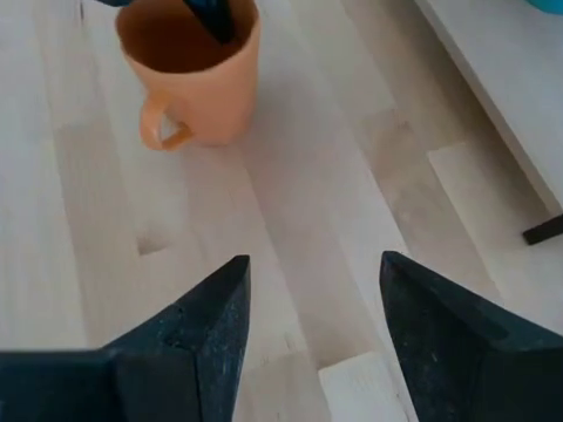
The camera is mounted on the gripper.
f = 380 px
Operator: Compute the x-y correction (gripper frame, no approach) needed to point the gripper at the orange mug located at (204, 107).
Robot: left 6.0 cm, up 3.2 cm
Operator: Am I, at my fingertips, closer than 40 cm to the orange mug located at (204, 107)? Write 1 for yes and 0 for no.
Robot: 1
